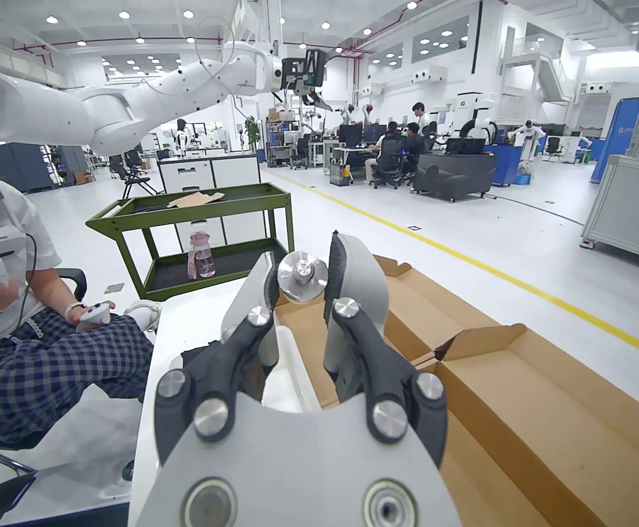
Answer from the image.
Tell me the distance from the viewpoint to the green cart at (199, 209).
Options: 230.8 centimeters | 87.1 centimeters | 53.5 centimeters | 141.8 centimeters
87.1 centimeters
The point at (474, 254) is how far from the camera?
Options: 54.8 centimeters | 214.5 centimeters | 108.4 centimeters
214.5 centimeters
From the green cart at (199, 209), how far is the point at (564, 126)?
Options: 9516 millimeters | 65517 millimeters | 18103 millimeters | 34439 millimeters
9516 millimeters
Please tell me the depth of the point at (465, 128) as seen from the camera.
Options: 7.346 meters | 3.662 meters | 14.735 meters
3.662 meters
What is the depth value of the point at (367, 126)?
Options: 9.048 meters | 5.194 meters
5.194 meters
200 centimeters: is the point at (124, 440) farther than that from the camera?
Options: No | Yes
No
